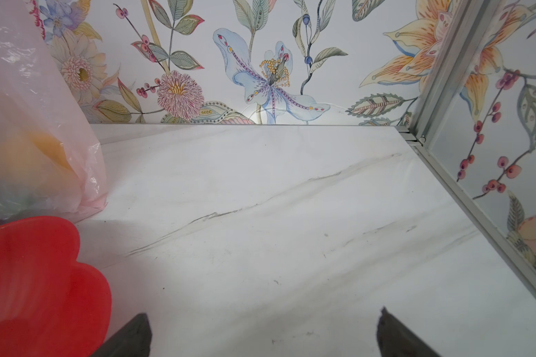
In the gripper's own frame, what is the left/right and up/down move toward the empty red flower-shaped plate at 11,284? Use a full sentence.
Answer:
The sideways and vertical offset from the gripper's axis to the empty red flower-shaped plate at 11,284 is 20.2 cm to the left and 5.3 cm down.
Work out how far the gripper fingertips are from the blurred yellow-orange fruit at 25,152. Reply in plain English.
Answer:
Straight-line range from the fingertips to the blurred yellow-orange fruit at 25,152: 30.5 cm.
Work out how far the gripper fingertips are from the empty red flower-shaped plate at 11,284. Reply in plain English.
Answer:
Straight-line range from the fingertips to the empty red flower-shaped plate at 11,284: 22.0 cm.
